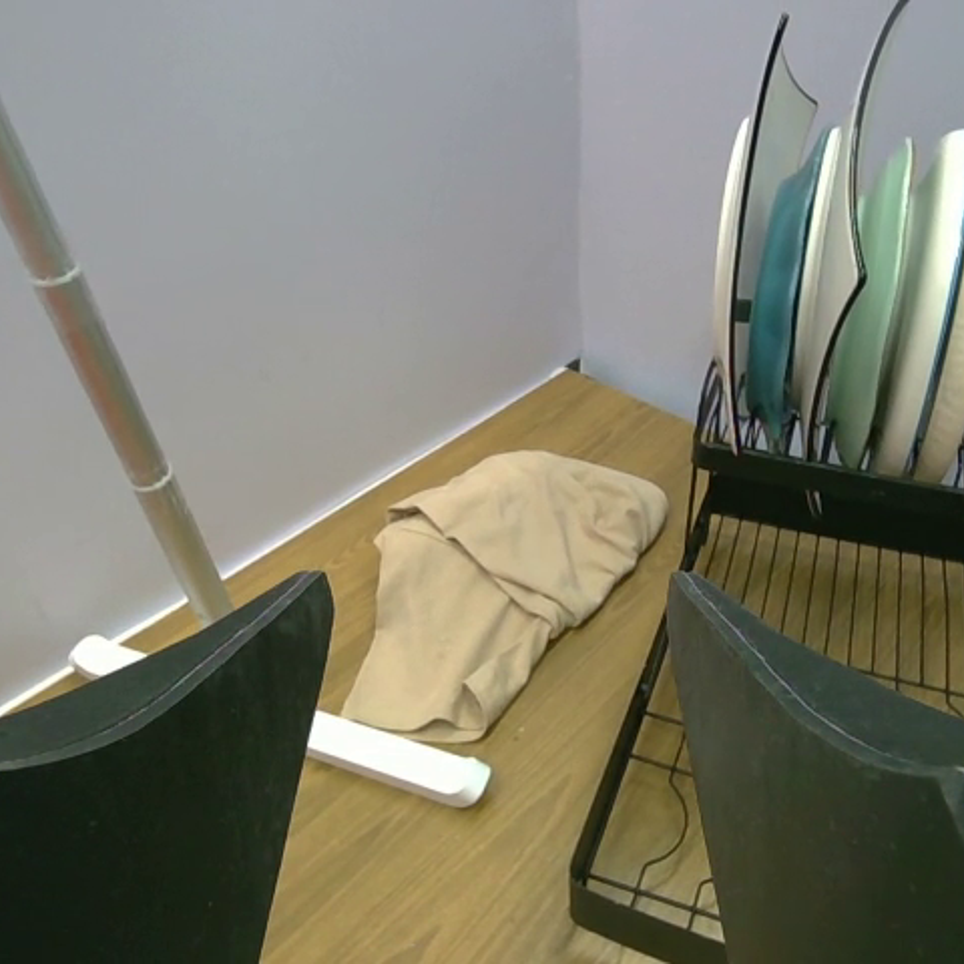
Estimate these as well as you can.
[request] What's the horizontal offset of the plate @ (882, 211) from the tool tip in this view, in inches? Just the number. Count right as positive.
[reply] 7.3
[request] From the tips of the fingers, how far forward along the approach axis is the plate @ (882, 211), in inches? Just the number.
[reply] 11.1
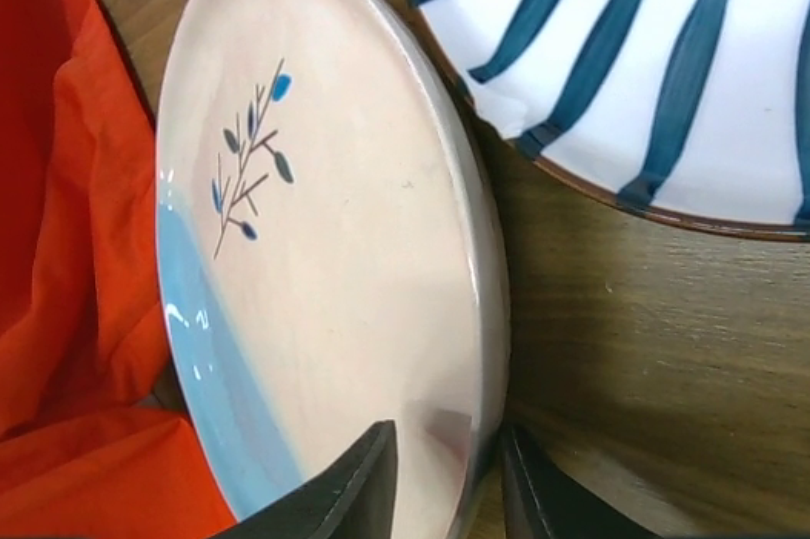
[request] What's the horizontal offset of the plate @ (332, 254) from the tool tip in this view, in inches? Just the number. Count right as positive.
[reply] -1.4
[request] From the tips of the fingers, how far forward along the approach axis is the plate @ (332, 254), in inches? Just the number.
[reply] 2.6
